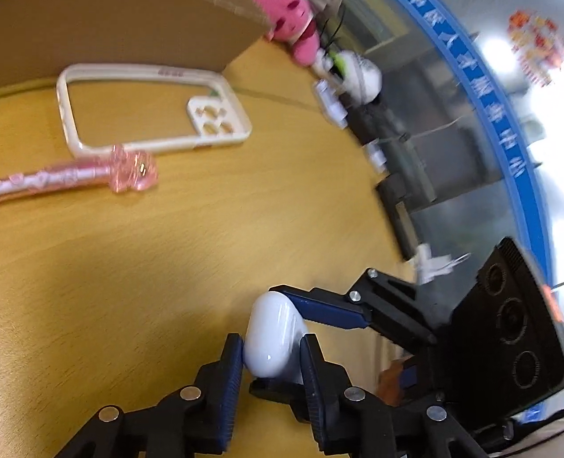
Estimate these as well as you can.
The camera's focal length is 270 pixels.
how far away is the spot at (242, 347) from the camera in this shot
0.107 m
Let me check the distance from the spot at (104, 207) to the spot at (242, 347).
0.096 m
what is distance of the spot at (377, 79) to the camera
0.572 m
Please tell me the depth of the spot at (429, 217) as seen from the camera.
0.725 m
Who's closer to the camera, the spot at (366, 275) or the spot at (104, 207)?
the spot at (104, 207)
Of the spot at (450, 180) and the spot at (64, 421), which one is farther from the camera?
the spot at (450, 180)
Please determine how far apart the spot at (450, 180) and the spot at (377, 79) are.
0.341 m
